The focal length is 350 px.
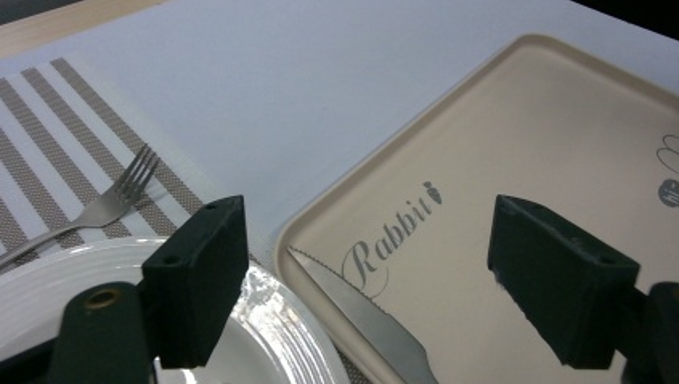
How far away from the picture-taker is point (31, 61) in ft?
0.99

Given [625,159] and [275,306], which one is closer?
[275,306]

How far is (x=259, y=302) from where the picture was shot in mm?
169

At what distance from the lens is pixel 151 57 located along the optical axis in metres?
0.32

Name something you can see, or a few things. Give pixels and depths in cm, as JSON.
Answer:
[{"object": "serrated steel table knife", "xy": [365, 315], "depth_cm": 19.6}, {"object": "steel fork", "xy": [121, 195], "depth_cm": 23.3}, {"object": "beige plastic tray", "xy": [554, 150], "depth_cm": 28.7}]

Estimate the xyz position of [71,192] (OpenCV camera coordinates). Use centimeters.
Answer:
(-17.9, 0.0, 23.2)

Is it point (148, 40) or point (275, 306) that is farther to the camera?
point (148, 40)

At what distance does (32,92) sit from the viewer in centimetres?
28.0

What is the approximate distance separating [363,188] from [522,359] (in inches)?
5.50

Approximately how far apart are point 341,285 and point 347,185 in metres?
0.07

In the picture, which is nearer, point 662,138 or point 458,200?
point 458,200

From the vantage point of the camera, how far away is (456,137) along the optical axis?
0.937 ft

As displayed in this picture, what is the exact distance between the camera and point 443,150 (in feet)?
0.91

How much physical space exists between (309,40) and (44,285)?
0.967 feet

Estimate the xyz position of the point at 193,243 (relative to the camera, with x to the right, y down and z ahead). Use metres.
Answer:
(-0.027, 0.010, 0.065)

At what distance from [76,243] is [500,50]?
1.281 ft

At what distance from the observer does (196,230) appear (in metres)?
0.07

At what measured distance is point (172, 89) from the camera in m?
0.30
